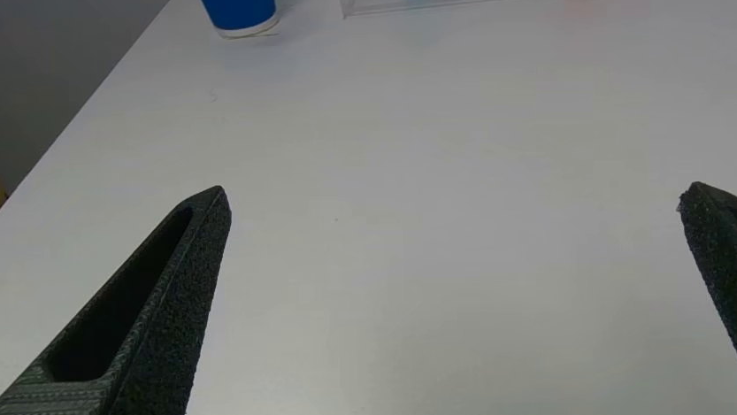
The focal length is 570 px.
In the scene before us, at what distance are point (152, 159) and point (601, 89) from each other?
300 millimetres

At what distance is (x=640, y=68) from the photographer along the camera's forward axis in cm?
37.9

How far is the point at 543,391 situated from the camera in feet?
0.717

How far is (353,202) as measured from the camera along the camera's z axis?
12.78 inches

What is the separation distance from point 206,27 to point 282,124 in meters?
0.210

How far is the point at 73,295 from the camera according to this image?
309 millimetres

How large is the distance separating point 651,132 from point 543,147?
65 mm

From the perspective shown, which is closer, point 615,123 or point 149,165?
point 615,123

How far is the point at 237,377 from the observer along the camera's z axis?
25.2 centimetres

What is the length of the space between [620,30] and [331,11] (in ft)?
0.843

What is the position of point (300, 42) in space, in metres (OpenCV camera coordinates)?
(-0.056, -0.140, 0.494)

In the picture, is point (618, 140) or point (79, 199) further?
point (79, 199)

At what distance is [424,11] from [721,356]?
38.2 cm

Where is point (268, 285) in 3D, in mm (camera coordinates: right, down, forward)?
(-49, 39, 289)

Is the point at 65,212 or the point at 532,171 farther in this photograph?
the point at 65,212

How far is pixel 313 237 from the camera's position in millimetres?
308

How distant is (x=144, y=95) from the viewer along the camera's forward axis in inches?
18.29

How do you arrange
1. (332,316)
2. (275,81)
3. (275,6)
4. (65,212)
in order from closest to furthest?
(332,316), (65,212), (275,81), (275,6)

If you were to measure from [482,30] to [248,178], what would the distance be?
0.229 meters

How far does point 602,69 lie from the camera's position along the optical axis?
384 millimetres

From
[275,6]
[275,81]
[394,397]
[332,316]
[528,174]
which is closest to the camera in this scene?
[394,397]

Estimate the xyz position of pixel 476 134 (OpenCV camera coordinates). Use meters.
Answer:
(0.068, -0.046, 0.353)

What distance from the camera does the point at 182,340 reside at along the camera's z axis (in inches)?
3.79
